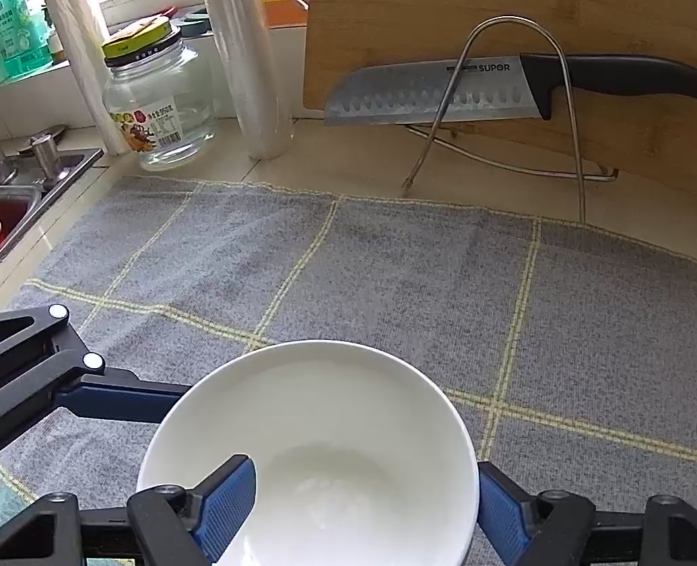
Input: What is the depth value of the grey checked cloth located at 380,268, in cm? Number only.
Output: 34.2
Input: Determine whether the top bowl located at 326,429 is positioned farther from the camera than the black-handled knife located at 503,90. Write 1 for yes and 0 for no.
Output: 0
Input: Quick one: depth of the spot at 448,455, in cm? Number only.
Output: 13.5
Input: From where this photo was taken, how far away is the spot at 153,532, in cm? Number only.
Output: 7.1
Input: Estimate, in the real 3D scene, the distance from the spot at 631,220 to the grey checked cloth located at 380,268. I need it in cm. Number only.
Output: 20.2
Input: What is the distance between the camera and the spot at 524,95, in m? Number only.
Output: 0.318
